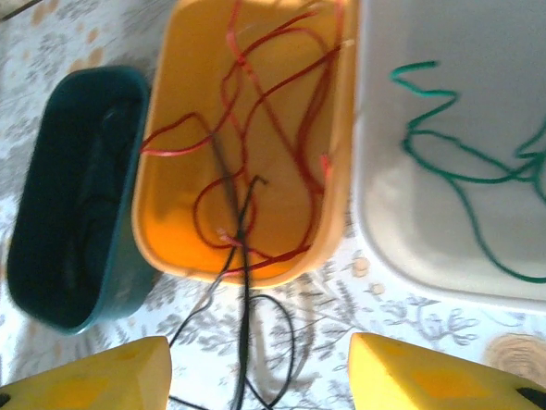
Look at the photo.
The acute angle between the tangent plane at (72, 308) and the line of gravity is 6°.
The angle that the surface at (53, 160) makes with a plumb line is 5°.
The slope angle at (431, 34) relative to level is 4°.
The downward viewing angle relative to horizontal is 60°.
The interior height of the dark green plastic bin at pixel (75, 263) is 62 mm.
